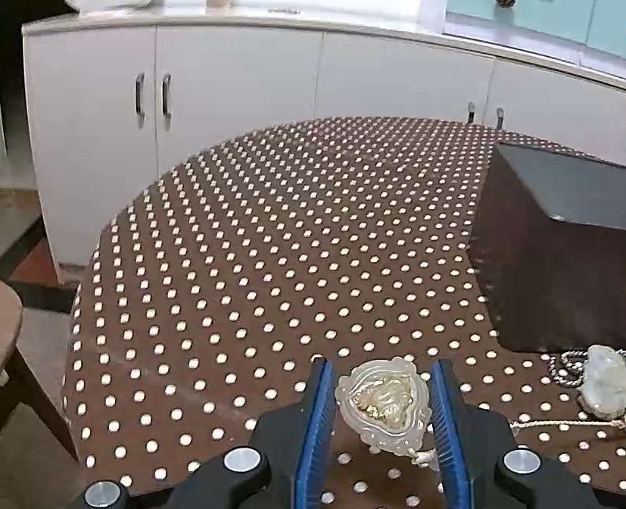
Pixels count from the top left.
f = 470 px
- quick q: the spot at [322, 413] farther from cam than the spot at [118, 97]?
- no
- How far away does the spot at [142, 20] sit from the point where this was shot?
- 90.0 centimetres.
- In the actual world, the spot at [221, 338] is how far from the spot at [388, 176]?
- Roughly 20.7 centimetres in a straight line.
- In this image, is the spot at [221, 338] over 30 centimetres away from the camera?
- no
- Checking: how far is the spot at [512, 23] from my camera right now?
- Maybe 92.7 centimetres.
- Checking: how far is the spot at [388, 176] from my camera right now?
- The depth is 34.7 centimetres.
- Using depth, how far is the spot at [512, 23] from the spot at [525, 475]?
- About 111.8 centimetres, straight-line.
- Give me the depth of the spot at [525, 475].
- Its depth is about 6.7 centimetres.
